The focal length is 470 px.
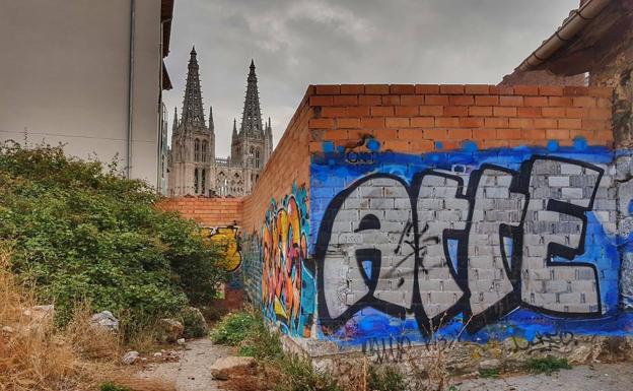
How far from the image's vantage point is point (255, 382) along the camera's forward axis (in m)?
4.70

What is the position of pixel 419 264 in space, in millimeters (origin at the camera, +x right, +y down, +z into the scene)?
(942, 631, 4336)

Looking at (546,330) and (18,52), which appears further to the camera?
(18,52)

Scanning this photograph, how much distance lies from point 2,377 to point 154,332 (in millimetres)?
2982

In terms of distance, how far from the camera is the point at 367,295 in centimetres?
425

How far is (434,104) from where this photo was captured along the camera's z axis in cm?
445

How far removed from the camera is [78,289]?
21.3 feet

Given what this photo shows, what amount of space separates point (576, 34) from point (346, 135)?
2591 millimetres

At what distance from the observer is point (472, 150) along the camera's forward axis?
4.48 meters

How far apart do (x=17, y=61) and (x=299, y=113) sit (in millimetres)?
11688

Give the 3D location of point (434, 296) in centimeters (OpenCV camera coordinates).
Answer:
(108, 92, 432)

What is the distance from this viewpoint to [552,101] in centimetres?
459

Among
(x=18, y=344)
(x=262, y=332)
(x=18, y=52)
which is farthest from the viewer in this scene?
(x=18, y=52)

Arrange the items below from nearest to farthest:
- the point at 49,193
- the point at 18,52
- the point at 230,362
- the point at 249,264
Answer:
1. the point at 230,362
2. the point at 49,193
3. the point at 249,264
4. the point at 18,52

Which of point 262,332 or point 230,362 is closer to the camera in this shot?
point 230,362

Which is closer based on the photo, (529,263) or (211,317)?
(529,263)

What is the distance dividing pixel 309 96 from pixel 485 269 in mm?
2286

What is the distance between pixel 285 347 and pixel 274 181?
259 cm

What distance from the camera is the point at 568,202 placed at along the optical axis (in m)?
4.57

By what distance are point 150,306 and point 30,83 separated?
9.40m

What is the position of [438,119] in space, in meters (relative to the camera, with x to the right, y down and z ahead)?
(1.15, -0.71, 4.45)

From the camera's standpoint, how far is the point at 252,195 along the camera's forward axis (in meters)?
11.0

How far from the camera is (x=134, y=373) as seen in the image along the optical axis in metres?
5.31
